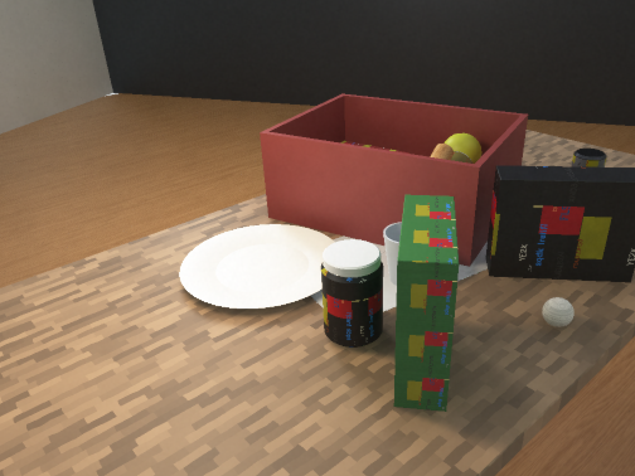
**How far is the box at (425, 301) from the plate at (256, 266) (metres)?**
about 0.413 meters

**What's the camera's distance to the surface at (444, 178) (metres)?**
about 0.835 meters

**Please report the distance between the lens and the surface at (276, 239). (Unit: metres)**
about 0.976 meters

**What is the depth value of the jar at (352, 292) (metres)?**
about 0.672 meters

**whats closer to the camera the plate at (256, 266) or the box at (425, 301)**
the box

